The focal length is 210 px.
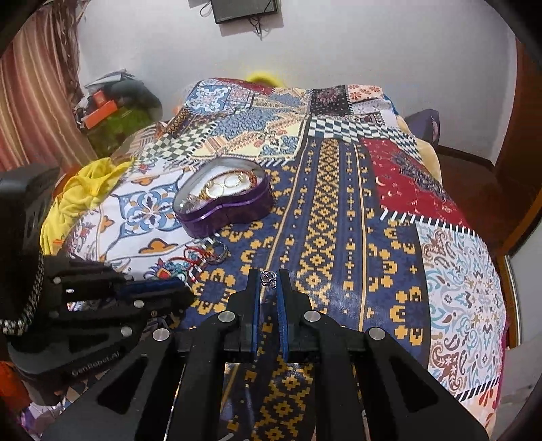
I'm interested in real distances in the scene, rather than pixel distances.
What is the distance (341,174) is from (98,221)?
1.004 ft

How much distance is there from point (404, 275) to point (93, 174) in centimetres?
82.9

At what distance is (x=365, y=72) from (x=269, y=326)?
148.0 centimetres

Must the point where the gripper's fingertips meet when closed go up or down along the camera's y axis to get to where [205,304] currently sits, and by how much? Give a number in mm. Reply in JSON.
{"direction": "down", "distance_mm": 25}

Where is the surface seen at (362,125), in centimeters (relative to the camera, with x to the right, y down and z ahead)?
(19.5, -19.7, 34.8)

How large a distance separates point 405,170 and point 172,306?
285 millimetres

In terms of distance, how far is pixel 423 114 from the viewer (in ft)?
2.937

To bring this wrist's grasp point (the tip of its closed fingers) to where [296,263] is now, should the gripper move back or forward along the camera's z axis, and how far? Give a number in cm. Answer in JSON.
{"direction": "forward", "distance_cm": 2.7}

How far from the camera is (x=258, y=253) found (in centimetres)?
17.2

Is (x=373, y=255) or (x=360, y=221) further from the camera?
(x=360, y=221)

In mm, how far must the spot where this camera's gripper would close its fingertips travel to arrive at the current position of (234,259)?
52

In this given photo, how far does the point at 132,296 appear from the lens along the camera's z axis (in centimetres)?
12.6

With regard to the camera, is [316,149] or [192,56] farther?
[192,56]

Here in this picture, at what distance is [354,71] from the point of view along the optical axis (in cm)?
98.0

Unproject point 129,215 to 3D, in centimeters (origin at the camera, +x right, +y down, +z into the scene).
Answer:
(-17.3, -1.2, 22.9)

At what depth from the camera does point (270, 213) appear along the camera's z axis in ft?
0.677

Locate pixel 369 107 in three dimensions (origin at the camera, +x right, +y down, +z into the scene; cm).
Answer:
(32.7, -36.4, 51.8)

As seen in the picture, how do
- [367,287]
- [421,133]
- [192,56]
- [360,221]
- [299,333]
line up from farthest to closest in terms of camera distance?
[192,56] > [421,133] > [360,221] > [367,287] > [299,333]

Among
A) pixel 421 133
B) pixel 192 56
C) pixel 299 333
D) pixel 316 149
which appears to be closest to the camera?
pixel 299 333

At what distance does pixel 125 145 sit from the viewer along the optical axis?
39.52 inches

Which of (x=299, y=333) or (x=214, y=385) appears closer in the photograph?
(x=214, y=385)

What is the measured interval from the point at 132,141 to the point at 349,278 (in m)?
1.298

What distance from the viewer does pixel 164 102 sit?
1418mm

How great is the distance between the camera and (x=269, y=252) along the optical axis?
169 millimetres

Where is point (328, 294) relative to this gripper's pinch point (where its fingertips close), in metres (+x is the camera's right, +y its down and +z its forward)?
(0.042, 0.011, 0.003)

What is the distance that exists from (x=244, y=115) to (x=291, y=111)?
0.206 metres

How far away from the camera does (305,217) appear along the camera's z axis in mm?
189
